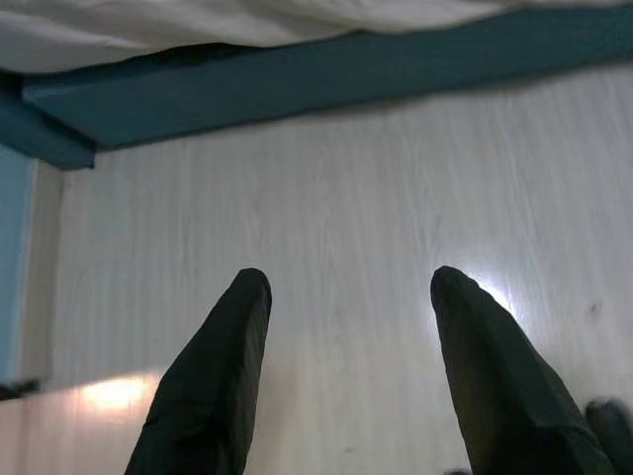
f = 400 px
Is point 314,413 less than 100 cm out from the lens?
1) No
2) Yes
2)

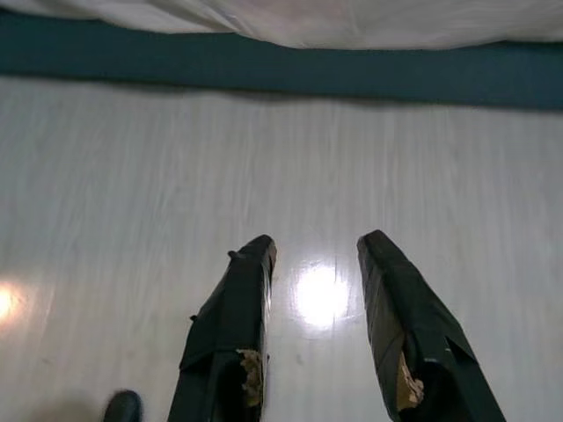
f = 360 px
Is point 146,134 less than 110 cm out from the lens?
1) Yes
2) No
1)

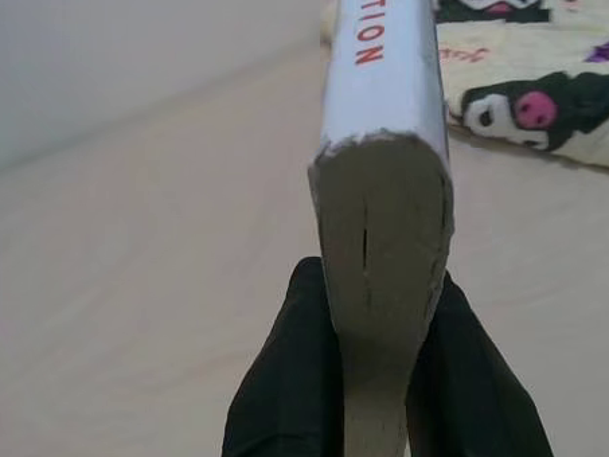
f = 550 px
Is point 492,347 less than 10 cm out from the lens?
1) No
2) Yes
2)

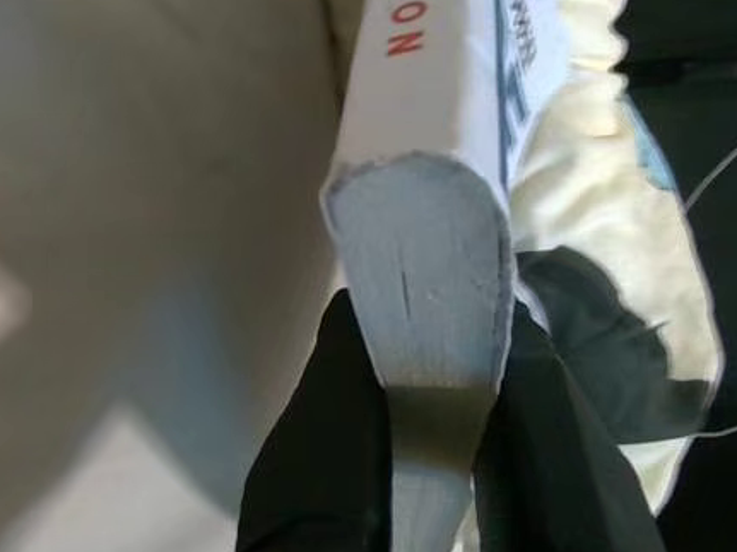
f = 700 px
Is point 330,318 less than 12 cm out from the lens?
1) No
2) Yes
2)

